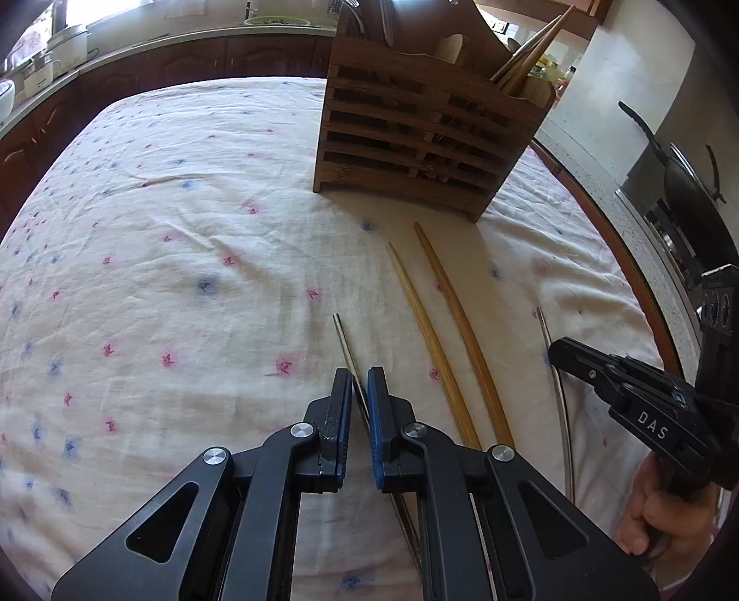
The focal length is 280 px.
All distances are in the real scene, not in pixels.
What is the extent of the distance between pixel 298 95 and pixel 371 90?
24.0 cm

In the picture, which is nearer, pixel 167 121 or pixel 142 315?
pixel 142 315

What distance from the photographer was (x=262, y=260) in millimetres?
153

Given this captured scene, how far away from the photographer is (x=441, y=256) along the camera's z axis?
0.187 metres

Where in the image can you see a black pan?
(683, 185)

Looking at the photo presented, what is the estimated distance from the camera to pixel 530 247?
0.224 metres

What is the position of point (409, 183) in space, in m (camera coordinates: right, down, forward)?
(0.039, -0.088, 0.194)

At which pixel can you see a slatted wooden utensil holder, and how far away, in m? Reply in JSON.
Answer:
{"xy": [415, 125], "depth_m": 0.152}

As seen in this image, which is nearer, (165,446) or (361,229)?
(165,446)

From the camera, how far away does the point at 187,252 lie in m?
0.144

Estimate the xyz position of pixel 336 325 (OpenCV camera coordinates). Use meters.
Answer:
(-0.010, 0.011, 0.143)

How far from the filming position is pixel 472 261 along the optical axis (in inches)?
7.59

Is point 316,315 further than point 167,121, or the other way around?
point 167,121

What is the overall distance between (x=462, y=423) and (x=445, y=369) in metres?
0.030

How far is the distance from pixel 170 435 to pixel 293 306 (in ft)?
0.289

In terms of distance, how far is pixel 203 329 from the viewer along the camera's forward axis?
0.125 meters

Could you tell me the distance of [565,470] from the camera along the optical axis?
0.396 ft

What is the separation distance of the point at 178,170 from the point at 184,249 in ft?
0.307

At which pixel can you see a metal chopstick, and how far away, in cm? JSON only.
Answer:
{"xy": [344, 342], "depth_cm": 13.8}

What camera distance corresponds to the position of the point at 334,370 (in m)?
0.130
